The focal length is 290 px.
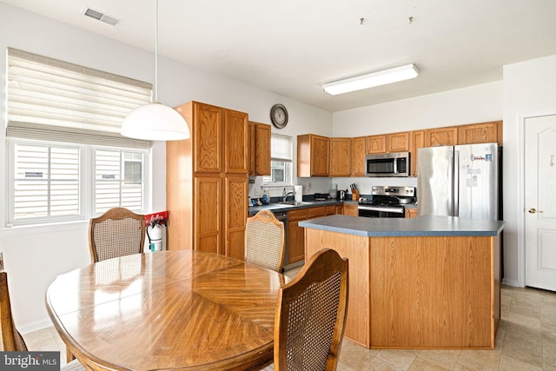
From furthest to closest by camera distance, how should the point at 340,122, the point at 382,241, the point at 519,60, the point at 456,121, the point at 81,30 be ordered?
the point at 340,122
the point at 456,121
the point at 519,60
the point at 81,30
the point at 382,241

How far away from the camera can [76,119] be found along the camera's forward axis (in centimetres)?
279

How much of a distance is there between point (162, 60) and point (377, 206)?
3.76 meters

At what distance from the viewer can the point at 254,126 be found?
13.8ft

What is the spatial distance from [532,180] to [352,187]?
2.79 m

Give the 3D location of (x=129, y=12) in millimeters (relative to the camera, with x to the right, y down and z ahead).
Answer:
(-1293, -1509, 2545)

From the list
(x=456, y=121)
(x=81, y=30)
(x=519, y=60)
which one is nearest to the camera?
(x=81, y=30)

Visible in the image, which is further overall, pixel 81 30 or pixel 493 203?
pixel 493 203

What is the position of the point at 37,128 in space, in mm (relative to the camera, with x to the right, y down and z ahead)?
(-2121, -506, 2574)

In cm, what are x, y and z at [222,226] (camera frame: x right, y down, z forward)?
(-65, 48, 342)

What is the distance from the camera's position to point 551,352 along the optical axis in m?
2.23

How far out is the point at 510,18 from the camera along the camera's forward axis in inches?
105

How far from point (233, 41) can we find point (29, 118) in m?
2.01

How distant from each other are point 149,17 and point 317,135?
11.8ft

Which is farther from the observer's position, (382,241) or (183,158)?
(183,158)

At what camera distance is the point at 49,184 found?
8.89 feet

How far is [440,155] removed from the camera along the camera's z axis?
409 centimetres

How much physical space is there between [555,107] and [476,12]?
1.83 metres

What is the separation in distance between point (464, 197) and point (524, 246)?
872 millimetres

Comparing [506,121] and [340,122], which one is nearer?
[506,121]

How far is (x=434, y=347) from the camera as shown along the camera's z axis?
2266 millimetres

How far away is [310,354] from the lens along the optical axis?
955mm

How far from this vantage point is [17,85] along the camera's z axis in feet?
8.14
